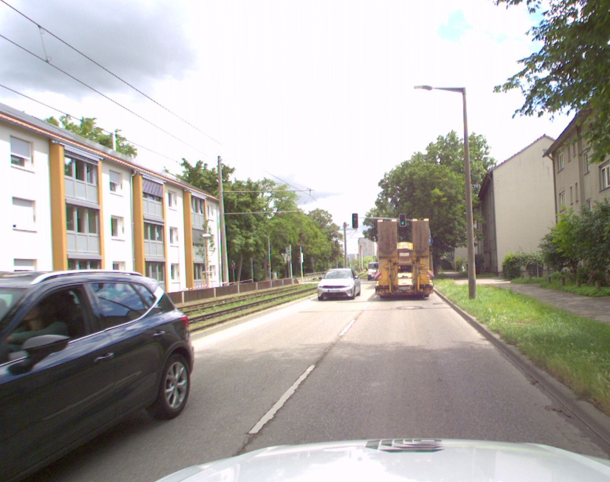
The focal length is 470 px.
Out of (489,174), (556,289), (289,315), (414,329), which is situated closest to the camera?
(414,329)

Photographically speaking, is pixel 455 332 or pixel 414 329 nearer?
pixel 455 332

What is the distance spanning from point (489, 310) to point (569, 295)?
609cm

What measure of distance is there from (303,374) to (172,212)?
31.6 m

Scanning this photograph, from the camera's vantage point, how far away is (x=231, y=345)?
962 cm

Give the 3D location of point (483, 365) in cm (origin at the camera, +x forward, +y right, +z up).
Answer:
(653, 268, -183)

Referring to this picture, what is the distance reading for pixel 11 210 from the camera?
75.8ft

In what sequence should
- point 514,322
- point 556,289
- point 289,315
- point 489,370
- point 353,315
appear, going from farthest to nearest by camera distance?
point 556,289 → point 289,315 → point 353,315 → point 514,322 → point 489,370

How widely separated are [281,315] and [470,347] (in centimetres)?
836

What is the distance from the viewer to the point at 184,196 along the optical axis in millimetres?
38284

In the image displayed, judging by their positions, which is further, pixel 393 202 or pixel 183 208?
pixel 393 202

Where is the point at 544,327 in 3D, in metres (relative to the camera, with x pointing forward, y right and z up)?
(7.65, 4.32, -1.53)

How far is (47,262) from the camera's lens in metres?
24.6

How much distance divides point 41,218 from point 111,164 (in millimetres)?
6460

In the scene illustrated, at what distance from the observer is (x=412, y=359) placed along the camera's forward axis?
7.20 meters

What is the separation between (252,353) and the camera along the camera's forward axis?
8660mm

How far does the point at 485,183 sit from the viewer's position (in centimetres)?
4472

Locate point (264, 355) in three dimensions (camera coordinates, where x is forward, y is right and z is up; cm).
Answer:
(827, -62, -197)

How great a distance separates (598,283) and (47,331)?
19926 mm

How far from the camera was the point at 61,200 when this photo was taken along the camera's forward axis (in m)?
25.0

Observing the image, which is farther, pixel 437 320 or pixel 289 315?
pixel 289 315

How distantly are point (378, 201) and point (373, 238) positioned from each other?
211 inches

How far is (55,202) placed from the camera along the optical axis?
2496 cm
